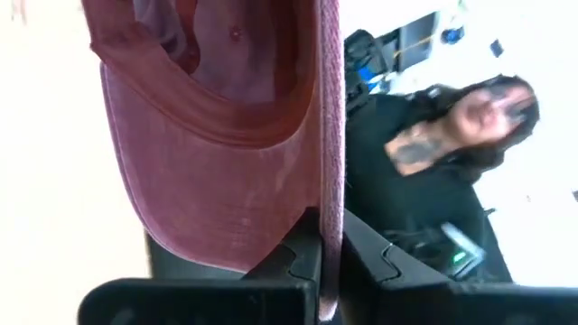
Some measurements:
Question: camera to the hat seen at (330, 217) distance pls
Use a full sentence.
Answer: From the viewpoint of this photo, the hat seen at (330, 217) is 8.4 cm away.

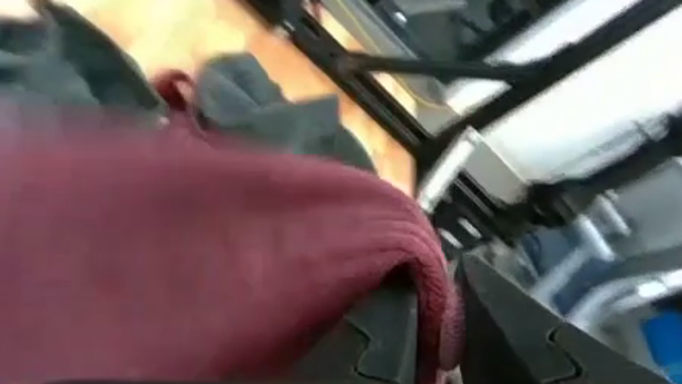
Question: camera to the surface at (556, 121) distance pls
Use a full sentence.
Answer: From the viewpoint of this photo, the surface at (556, 121) is 331.3 cm away.

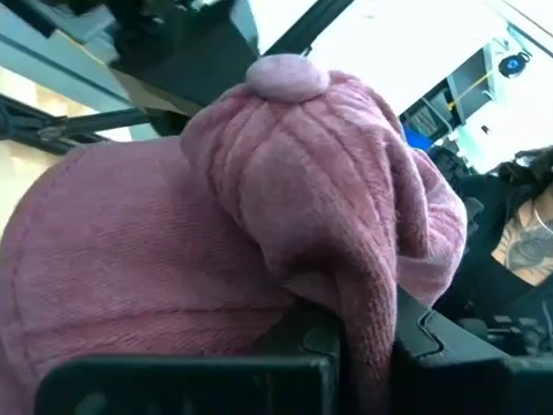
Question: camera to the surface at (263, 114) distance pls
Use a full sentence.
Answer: From the viewpoint of this photo, the surface at (263, 114) is 8.7 cm away.

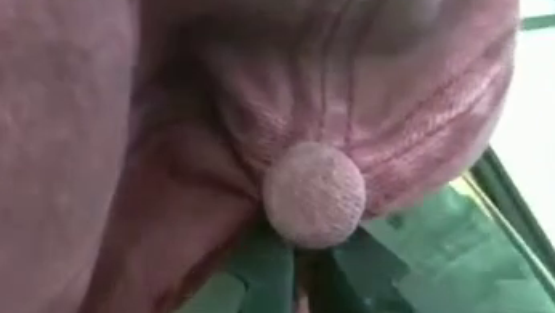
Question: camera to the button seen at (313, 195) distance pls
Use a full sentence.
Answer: From the viewpoint of this photo, the button seen at (313, 195) is 8.8 cm away.

